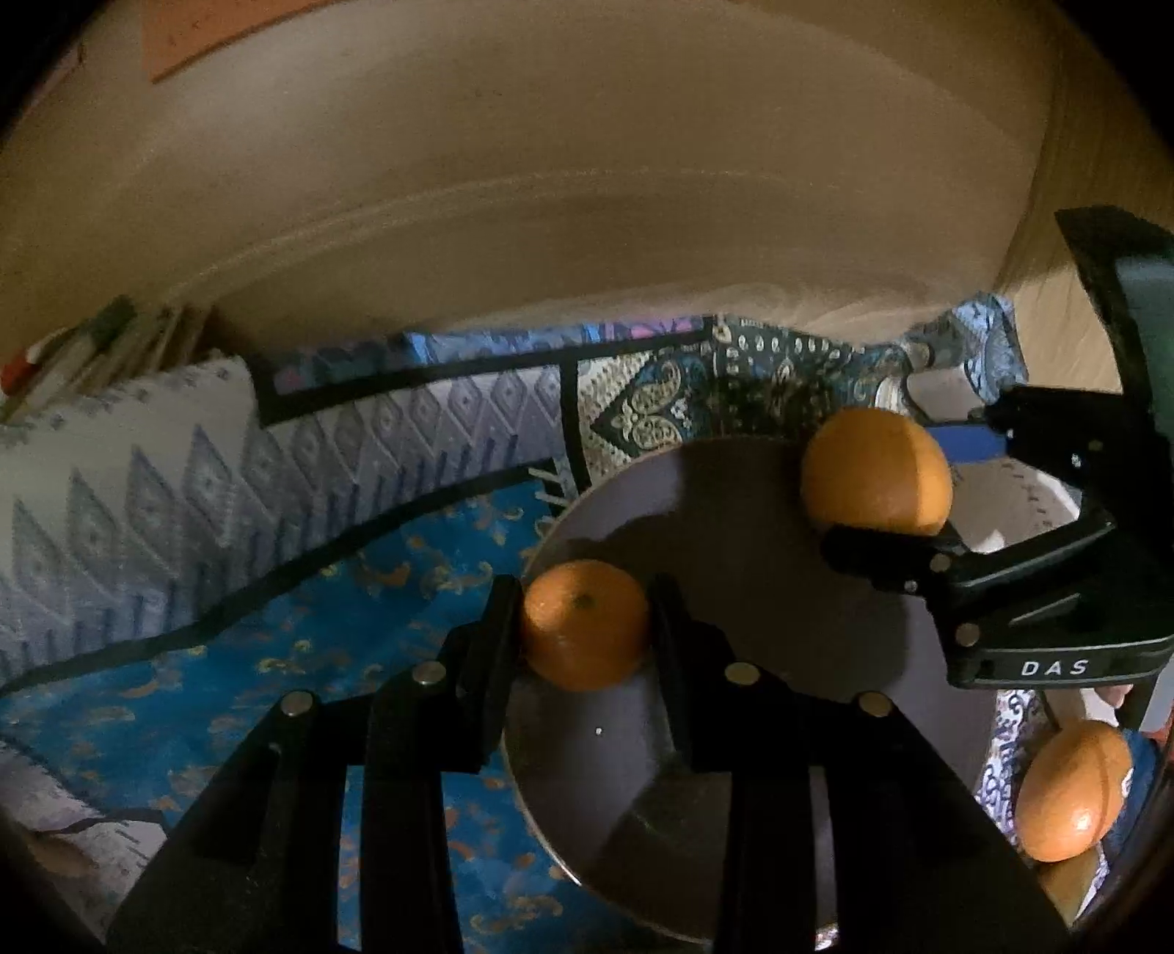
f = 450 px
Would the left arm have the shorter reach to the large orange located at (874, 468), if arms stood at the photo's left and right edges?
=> no
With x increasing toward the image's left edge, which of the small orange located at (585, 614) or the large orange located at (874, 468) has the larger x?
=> the small orange
